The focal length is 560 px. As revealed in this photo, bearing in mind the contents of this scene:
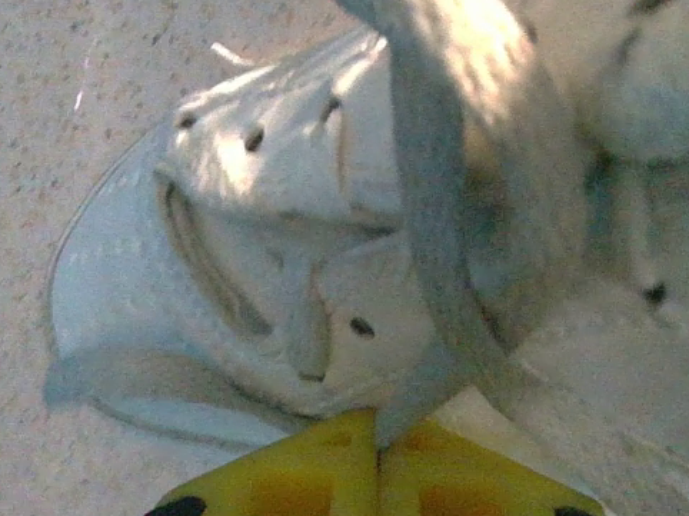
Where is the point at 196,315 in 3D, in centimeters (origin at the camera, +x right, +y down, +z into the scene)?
(-2.3, 0.9, 8.9)

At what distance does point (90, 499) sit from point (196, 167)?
0.597ft

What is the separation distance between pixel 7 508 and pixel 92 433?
0.066 meters

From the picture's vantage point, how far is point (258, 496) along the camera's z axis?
0.228 feet

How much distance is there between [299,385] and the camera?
8.7 cm

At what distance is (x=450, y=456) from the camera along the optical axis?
0.245 feet

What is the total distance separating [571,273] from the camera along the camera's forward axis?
0.060m

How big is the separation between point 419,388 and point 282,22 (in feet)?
0.390

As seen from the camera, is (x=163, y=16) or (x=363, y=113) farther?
(x=163, y=16)

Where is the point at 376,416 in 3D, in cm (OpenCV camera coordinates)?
(0.5, 2.3, 8.0)

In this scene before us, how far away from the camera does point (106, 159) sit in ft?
0.624

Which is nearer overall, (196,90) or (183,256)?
(183,256)

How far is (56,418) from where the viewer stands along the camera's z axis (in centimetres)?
21.5

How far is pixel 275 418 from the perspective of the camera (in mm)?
91

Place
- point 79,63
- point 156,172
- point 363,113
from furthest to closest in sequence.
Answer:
point 79,63 → point 156,172 → point 363,113

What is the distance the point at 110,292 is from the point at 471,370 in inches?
2.77

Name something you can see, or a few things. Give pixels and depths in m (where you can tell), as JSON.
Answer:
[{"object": "shoe", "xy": [238, 173], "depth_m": 0.072}, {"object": "flat white lace", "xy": [409, 100]}]

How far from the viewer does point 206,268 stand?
0.085 metres
